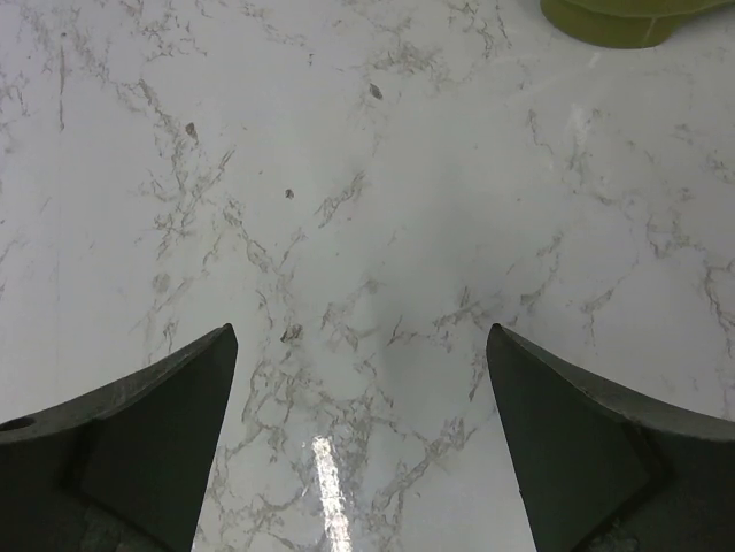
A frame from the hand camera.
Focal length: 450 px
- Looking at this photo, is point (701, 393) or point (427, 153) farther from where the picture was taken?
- Point (427, 153)
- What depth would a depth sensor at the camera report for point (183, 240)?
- 11.0 inches
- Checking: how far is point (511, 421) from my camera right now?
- 5.0 inches
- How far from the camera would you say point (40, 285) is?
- 11.9 inches
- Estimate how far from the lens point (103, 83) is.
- 13.4 inches
